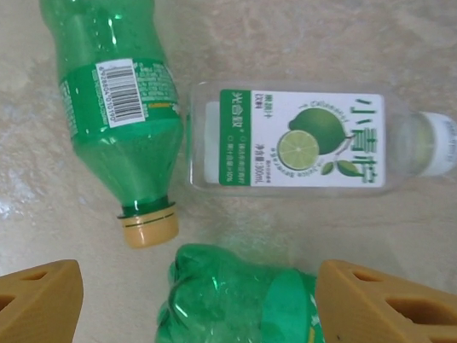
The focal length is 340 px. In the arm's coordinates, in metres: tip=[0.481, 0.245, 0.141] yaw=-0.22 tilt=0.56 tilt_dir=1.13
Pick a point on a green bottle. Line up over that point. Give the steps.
Green bottle: pixel (237, 314)
Spot straight below the gripper: (178, 229)
Gap right in the image ≈ 0.027 m
Gap up in the image ≈ -0.039 m
Image right, in the arm's axes = (cos(yaw), sin(yaw)) = (cos(-0.22), sin(-0.22)) = (0.976, -0.218)
Image up, in the arm's axes = (-sin(yaw), cos(yaw)) = (0.218, 0.976)
Move = gap right * image right + gap up * image up = 0.027 * (0.976, -0.218) + (-0.039) * (0.218, 0.976) = (0.018, -0.044) m
Target = tip + move = (0.481, 0.245) + (0.018, -0.044) = (0.499, 0.201) m
Length of the move = sqrt(0.018^2 + (-0.044)^2) = 0.048 m
Lined up before the move (within 0.02 m)? 0.048 >= 0.02, so no
